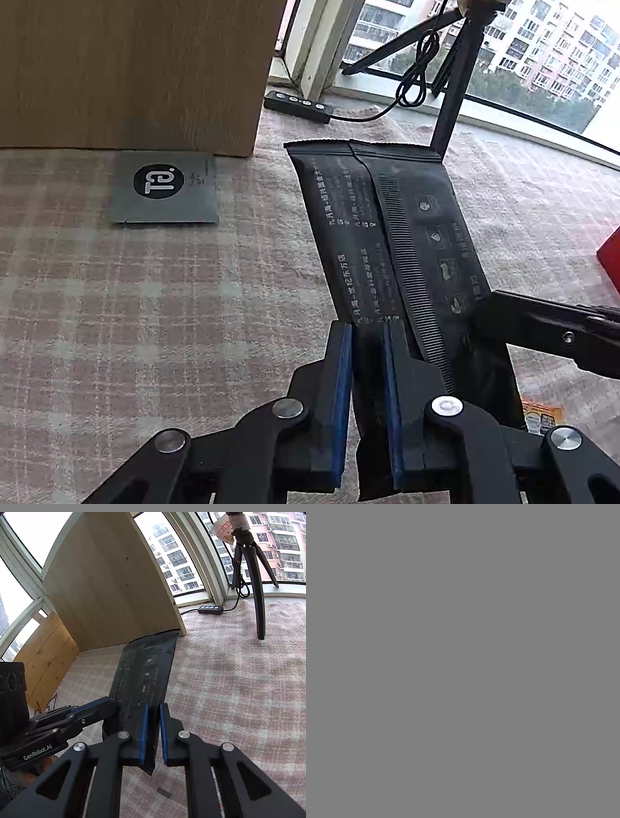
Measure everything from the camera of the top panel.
1. am i right that the black foil packet at [407, 233] is further from camera than pixel [580, 237]
Yes or no?
no
2. depth from camera for pixel [387, 300]
I need it in millimeters.
133 mm
3. How far back from the lens is pixel [341, 400] (millimeters)?
84 mm
4. What distance separates pixel [148, 115] from the camera (millimeters)?
260 mm
5. quick q: pixel [168, 161] under 370 mm from the cam? Yes or no?
yes
6. Between pixel [387, 300] and the black foil packet at [407, 233], what's the distance (millimeters)?
30 mm
7. Which is farther from the spot the photo was taken from, pixel [445, 301] or pixel [292, 326]?
pixel [292, 326]
8. Calculate the distance from pixel [292, 326] to pixel [168, 161]. I need it in millimeters.
155 mm
